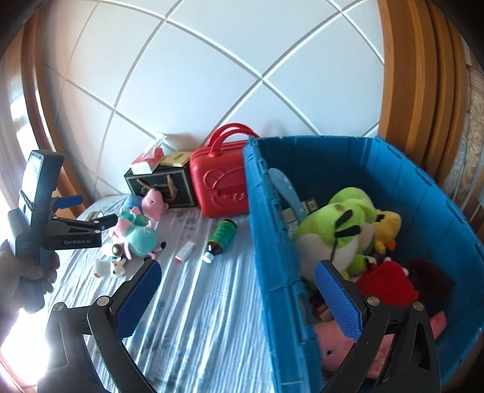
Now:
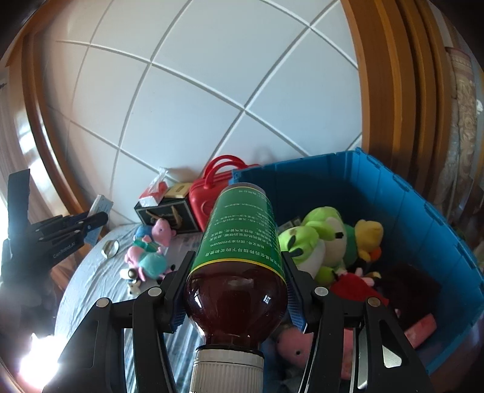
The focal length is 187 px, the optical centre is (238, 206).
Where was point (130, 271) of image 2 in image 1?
[114, 246]
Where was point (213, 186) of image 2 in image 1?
[219, 154]
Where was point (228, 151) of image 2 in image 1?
[238, 119]
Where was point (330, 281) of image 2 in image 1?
[362, 270]
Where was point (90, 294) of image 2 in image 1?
[69, 273]
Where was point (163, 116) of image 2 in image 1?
[170, 76]
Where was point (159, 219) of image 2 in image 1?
[151, 190]
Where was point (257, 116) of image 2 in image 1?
[274, 87]
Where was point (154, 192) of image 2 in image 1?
[149, 157]
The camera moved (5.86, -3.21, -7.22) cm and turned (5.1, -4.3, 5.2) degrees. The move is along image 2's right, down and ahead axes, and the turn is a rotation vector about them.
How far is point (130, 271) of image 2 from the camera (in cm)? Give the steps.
In image 1: (114, 246)
Lens distortion: too large to triangulate
Estimated depth ≈ 59.4 cm
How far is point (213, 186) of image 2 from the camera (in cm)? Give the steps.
In image 1: (219, 154)
Lens distortion: small
Corrected for the turn = (219, 154) rotated by (-5.1, 4.3, -5.2) degrees = (230, 173)
Parallax in x = 230 - 213 = 17 px
Pixels from centre = 230 - 238 = -8 px
Depth = (focal length * move right - pixels from centre * move ahead) / parallax = (187 * 5.86 - (-8) * (-7.22)) / 17 = (1095.82 - 57.76) / 17 = 1038.06 / 17 = 61.1 cm
